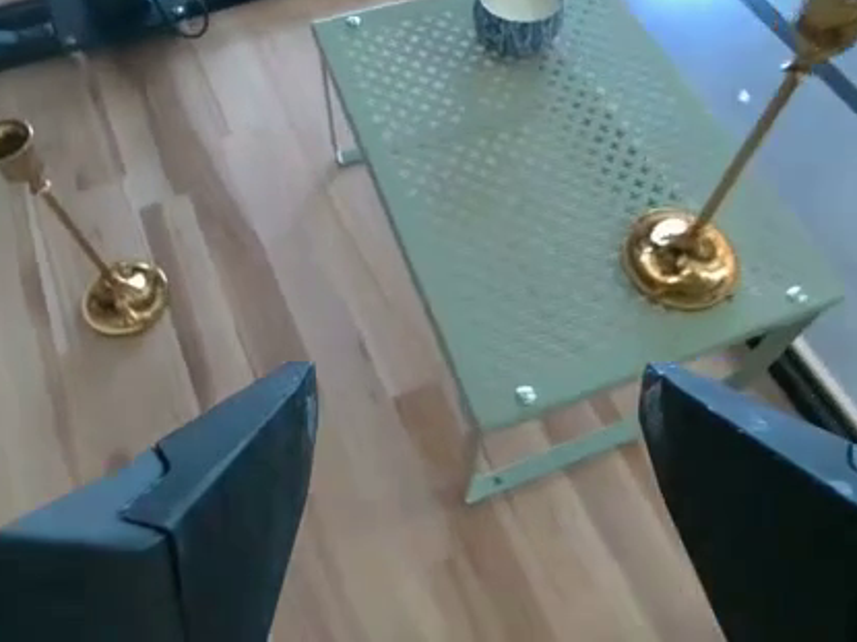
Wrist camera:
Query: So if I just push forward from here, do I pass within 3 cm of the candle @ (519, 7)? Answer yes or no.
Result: no
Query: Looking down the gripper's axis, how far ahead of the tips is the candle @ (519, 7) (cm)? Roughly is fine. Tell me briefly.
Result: Looks like 39 cm.
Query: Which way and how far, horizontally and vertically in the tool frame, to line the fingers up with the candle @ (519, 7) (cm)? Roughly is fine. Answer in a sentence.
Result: The gripper should go 5 cm to the right and 6 cm up.
